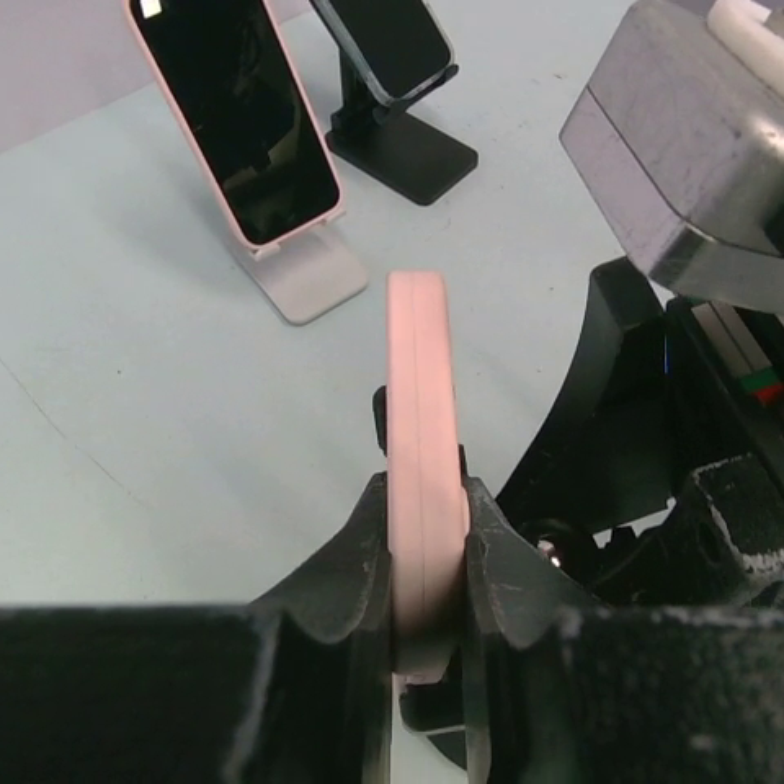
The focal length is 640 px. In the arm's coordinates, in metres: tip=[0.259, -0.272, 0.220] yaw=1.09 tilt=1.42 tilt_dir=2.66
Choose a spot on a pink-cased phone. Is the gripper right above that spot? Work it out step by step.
Pink-cased phone: at (428, 513)
Going straight down, the gripper lands at: (435, 472)
Gap right in the picture ≈ -0.001 m
Gap up in the picture ≈ -0.023 m
Picture right, in the arm's axes = (cos(yaw), sin(yaw)) = (cos(1.09), sin(1.09)) = (0.462, 0.887)
Picture up, in the arm's axes = (-sin(yaw), cos(yaw)) = (-0.887, 0.462)
Move = gap right · picture right + gap up · picture up = -0.001 · (0.462, 0.887) + (-0.023) · (-0.887, 0.462) = (0.020, -0.012) m
Goal = tip + move = (0.259, -0.272) + (0.020, -0.012) = (0.279, -0.284) m
Distance to move = √(0.020² + (-0.012)²) = 0.023 m
Lined up (within 0.02 m)? 0.023 ≥ 0.02, so no
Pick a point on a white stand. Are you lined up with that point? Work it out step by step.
White stand: at (309, 273)
Going straight down, the gripper lands at: (435, 472)
Gap right in the picture ≈ -0.090 m
Gap up in the picture ≈ 0.243 m
Picture right, in the arm's axes = (cos(yaw), sin(yaw)) = (cos(1.09), sin(1.09)) = (0.462, 0.887)
Picture up, in the arm's axes = (-sin(yaw), cos(yaw)) = (-0.887, 0.462)
Move = gap right · picture right + gap up · picture up = -0.090 · (0.462, 0.887) + 0.243 · (-0.887, 0.462) = (-0.257, 0.032) m
Goal = tip + move = (0.259, -0.272) + (-0.257, 0.032) = (0.002, -0.240) m
Distance to move = √((-0.257)² + 0.032²) = 0.259 m
Lined up (within 0.02 m)? 0.259 ≥ 0.02, so no
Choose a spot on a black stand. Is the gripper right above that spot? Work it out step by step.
Black stand: at (381, 139)
Going straight down, the gripper lands at: (435, 472)
Gap right in the picture ≈ -0.045 m
Gap up in the picture ≈ 0.385 m
Picture right, in the arm's axes = (cos(yaw), sin(yaw)) = (cos(1.09), sin(1.09)) = (0.462, 0.887)
Picture up, in the arm's axes = (-sin(yaw), cos(yaw)) = (-0.887, 0.462)
Move = gap right · picture right + gap up · picture up = -0.045 · (0.462, 0.887) + 0.385 · (-0.887, 0.462) = (-0.362, 0.138) m
Goal = tip + move = (0.259, -0.272) + (-0.362, 0.138) = (-0.103, -0.134) m
Distance to move = √((-0.362)² + 0.138²) = 0.387 m
Lined up (within 0.02 m)? 0.387 ≥ 0.02, so no
